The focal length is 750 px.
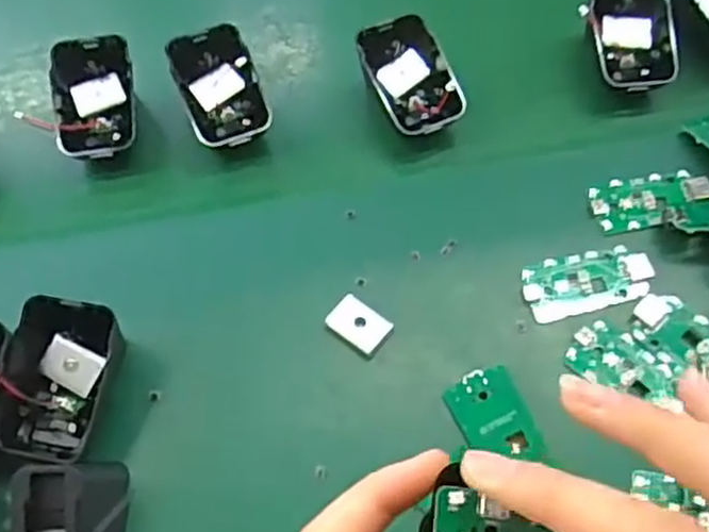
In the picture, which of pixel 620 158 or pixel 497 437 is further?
pixel 620 158

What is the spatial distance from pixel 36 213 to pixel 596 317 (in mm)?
313

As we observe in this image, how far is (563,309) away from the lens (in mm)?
374

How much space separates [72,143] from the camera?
0.412 meters

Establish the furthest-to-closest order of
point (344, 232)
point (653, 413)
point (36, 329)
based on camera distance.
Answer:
point (344, 232)
point (36, 329)
point (653, 413)

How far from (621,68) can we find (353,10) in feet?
0.576

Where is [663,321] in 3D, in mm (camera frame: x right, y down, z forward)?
(150, 27, 366)

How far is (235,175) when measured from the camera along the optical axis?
0.428 meters

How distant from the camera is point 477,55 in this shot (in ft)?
1.574

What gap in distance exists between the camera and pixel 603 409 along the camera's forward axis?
0.638ft

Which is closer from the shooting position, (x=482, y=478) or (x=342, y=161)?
(x=482, y=478)

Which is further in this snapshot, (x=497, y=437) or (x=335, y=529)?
(x=497, y=437)

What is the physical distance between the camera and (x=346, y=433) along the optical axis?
35.6 centimetres

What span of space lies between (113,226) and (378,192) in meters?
0.149

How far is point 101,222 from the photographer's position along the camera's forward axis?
42.4 cm

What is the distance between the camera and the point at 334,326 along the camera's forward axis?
36.7cm

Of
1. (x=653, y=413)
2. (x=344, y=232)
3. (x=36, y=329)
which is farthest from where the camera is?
(x=344, y=232)

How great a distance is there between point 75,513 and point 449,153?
0.267m

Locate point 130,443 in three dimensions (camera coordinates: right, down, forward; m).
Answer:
(-0.103, 0.082, 0.347)

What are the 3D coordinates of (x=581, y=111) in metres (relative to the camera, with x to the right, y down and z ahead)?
(0.136, -0.092, 0.450)

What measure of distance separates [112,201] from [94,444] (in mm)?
147

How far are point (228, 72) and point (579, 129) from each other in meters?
0.207

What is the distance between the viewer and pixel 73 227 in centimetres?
42.5
